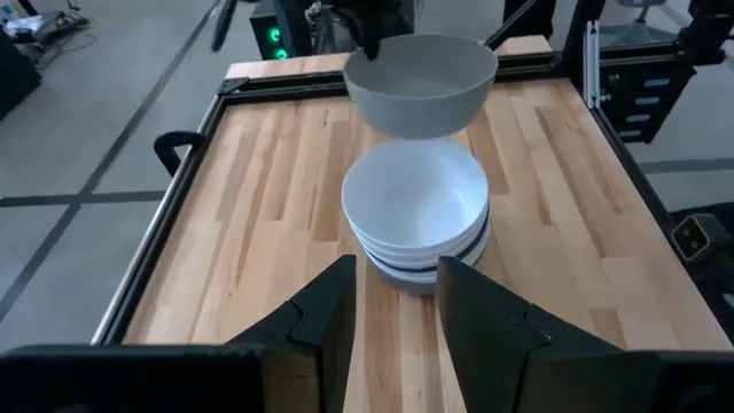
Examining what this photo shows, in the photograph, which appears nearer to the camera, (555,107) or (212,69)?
(555,107)

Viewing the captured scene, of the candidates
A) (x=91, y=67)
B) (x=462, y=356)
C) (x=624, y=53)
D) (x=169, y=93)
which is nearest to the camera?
(x=462, y=356)

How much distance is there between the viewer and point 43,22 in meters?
3.247

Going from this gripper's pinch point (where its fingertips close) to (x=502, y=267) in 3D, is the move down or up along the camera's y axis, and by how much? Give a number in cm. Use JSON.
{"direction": "down", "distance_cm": 5.9}

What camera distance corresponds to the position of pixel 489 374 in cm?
7.3

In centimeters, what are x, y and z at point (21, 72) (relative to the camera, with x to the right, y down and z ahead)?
(-256.9, -100.4, 271.5)

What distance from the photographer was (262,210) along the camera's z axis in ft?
1.969

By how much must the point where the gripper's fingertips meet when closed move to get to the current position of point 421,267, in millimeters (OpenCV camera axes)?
(45, 44, 289)

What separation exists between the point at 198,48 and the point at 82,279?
84.84 inches

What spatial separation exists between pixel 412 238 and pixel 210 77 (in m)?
2.758

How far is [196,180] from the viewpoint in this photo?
664 millimetres

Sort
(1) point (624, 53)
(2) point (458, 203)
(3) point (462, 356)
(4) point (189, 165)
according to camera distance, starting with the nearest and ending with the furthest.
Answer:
(3) point (462, 356), (2) point (458, 203), (4) point (189, 165), (1) point (624, 53)

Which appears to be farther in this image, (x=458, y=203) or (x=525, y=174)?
(x=525, y=174)

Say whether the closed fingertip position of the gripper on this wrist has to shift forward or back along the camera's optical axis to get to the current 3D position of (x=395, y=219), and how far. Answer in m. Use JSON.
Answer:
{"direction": "forward", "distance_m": 0.309}

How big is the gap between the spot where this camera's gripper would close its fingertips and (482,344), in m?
0.037

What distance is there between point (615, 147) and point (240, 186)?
63.8 cm

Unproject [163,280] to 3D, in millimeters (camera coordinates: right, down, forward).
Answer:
(-297, 103, 531)

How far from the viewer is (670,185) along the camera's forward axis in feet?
5.489

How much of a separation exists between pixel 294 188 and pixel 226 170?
0.480 ft

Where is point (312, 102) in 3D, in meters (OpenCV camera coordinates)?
(-0.121, -0.226, 0.789)

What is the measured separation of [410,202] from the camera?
1.423ft

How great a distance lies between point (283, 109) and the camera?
2.569ft

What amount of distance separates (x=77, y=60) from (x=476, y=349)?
13.360 feet

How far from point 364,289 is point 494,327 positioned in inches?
16.95

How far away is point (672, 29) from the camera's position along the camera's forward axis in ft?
7.627

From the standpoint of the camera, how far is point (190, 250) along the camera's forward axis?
561 millimetres

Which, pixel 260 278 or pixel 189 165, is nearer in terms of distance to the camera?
pixel 260 278
